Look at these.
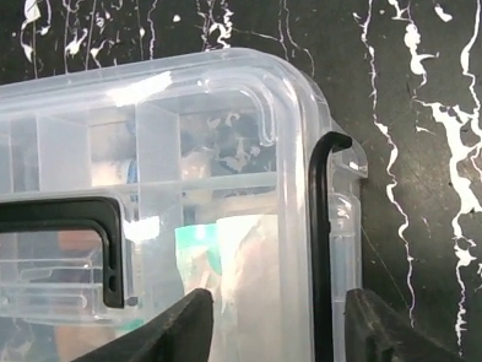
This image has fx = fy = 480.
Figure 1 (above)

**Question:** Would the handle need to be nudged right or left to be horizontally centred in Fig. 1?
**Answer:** right

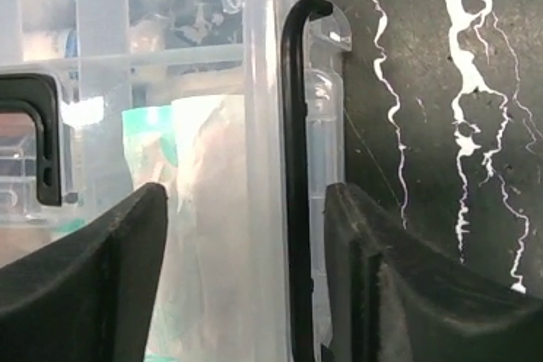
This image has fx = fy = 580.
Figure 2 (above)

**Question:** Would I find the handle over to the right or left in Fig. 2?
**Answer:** left

